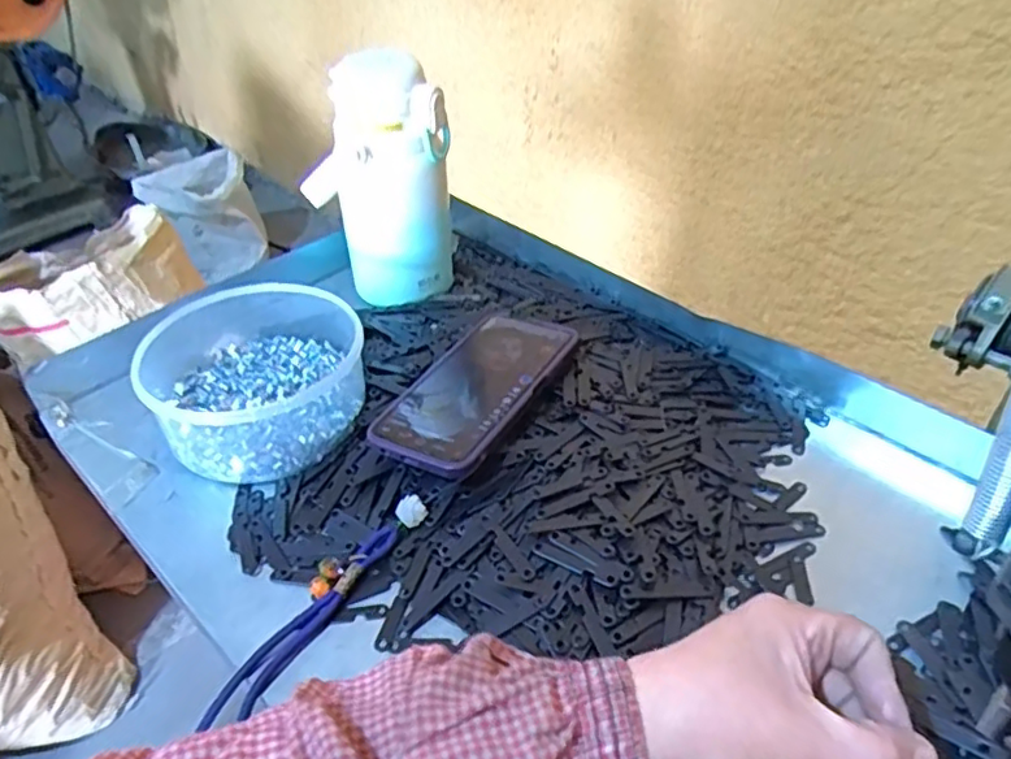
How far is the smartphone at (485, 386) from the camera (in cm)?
51.6
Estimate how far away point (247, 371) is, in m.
0.51
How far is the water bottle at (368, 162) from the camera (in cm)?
59.2
